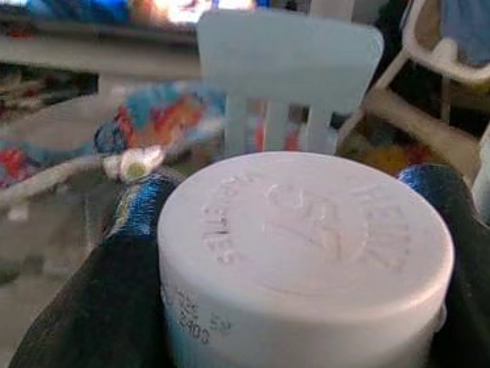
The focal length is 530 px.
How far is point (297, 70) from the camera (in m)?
0.99
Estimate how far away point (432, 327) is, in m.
0.06
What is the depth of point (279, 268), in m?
0.06
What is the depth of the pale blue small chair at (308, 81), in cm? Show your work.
Actual span ~ 31.0 cm
Endpoints: (208, 84), (370, 80)
Span in pixels = sqrt((370 - 208)**2 + (84 - 80)**2) = 162 px
Depth = focal length * actual span / span in pixels = 530 * 31.0 / 162 = 101.4 cm
